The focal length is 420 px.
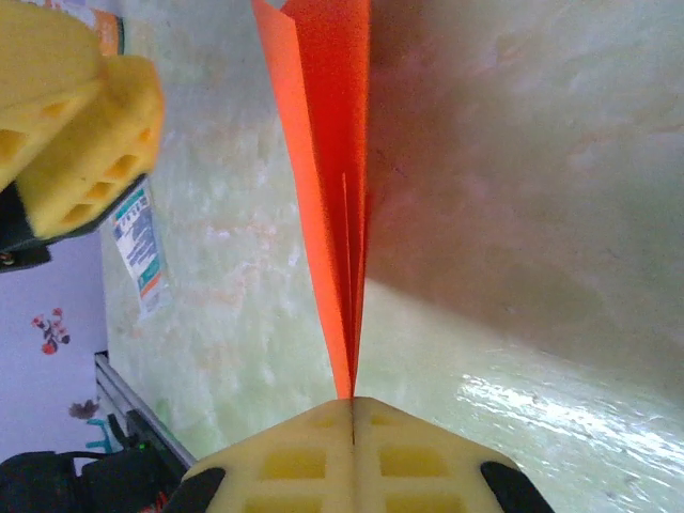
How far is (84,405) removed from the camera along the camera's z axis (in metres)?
0.657

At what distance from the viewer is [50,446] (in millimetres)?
630

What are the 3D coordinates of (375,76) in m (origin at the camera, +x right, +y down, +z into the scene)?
(0.012, -0.072, 0.165)

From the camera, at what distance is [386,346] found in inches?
6.74

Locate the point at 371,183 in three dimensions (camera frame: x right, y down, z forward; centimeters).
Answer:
(1.1, -3.0, 17.1)

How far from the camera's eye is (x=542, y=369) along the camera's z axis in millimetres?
123

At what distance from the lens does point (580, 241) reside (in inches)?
4.44

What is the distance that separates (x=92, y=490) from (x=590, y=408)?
0.423 metres

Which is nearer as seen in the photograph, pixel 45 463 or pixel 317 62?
pixel 317 62

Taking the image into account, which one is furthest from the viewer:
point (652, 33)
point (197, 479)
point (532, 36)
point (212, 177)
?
point (212, 177)

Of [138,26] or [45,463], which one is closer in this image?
[45,463]

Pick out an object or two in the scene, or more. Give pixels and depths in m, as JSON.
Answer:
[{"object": "printed packet", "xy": [140, 251], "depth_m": 0.404}, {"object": "orange paper", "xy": [326, 160], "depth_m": 0.113}]

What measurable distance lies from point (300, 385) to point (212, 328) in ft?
0.365

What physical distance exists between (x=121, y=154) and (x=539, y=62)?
126mm

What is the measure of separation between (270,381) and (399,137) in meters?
0.160

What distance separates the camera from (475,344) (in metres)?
0.140

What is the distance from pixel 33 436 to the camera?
615mm

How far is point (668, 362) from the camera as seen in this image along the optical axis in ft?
0.328
